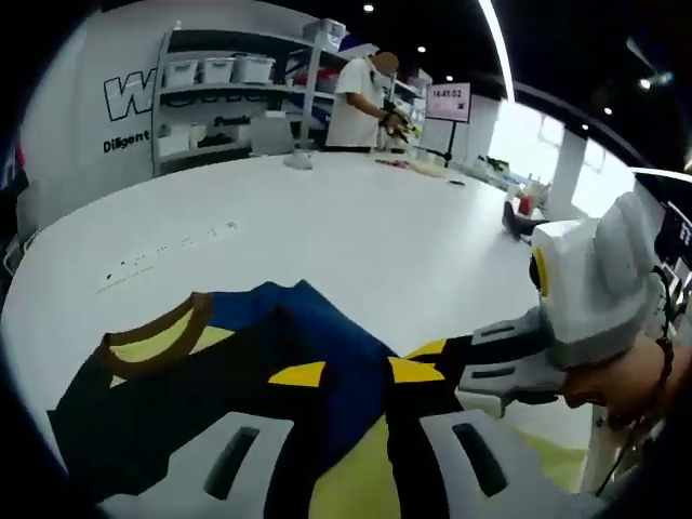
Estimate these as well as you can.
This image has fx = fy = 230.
sensor-to-point (511, 252) distance: 16.9 inches
closest between point (174, 292) and point (336, 129): point (174, 292)
lens-to-point (184, 187) distance: 19.0 inches
camera distance point (278, 76) minus point (441, 414): 78.3 inches
